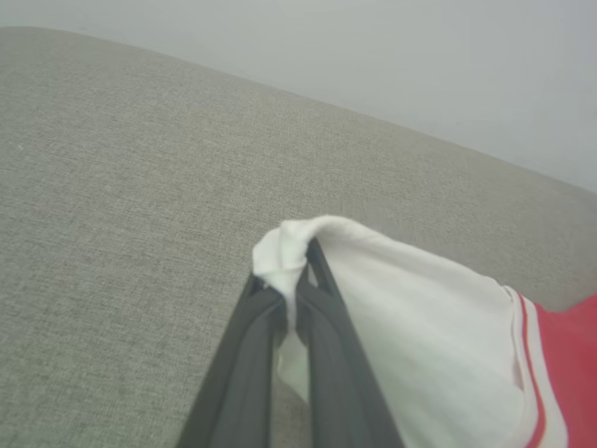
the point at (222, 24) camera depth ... 56.7 centimetres
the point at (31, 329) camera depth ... 15.6 centimetres
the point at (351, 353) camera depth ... 6.7 centimetres
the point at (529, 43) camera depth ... 54.9 centimetres
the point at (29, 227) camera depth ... 18.9 centimetres
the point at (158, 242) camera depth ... 20.3 centimetres
